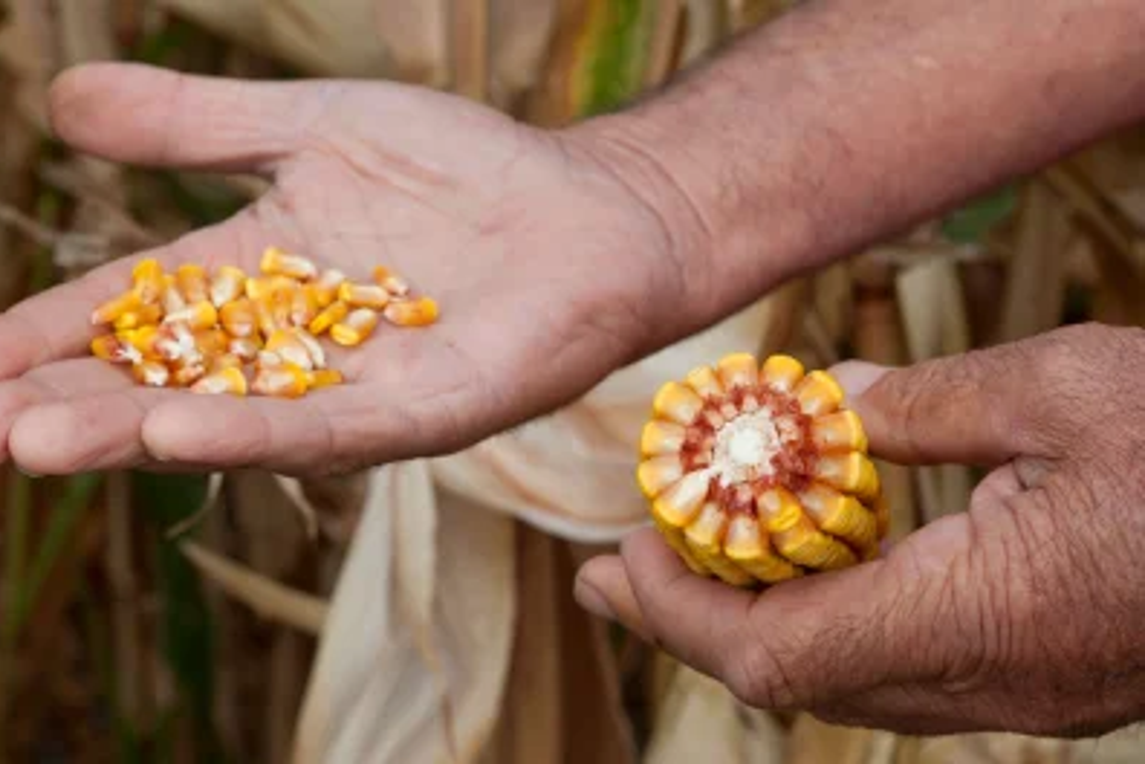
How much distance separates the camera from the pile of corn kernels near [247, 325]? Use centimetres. 68.3
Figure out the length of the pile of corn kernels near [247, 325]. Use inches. 3.1
